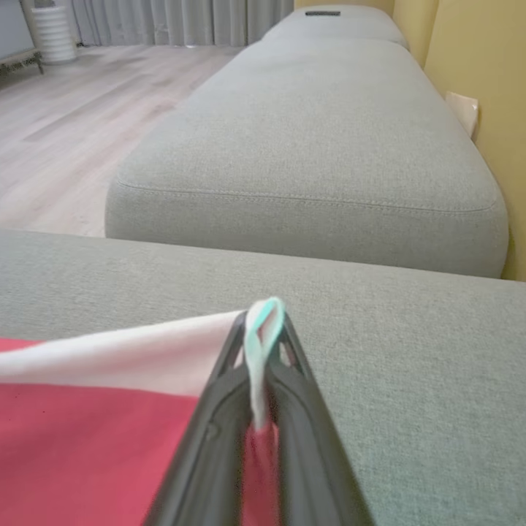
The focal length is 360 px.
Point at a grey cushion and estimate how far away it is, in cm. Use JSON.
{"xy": [313, 161], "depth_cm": 47.5}
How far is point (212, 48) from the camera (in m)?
3.047
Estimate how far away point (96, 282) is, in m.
0.271
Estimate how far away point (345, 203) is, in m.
0.444
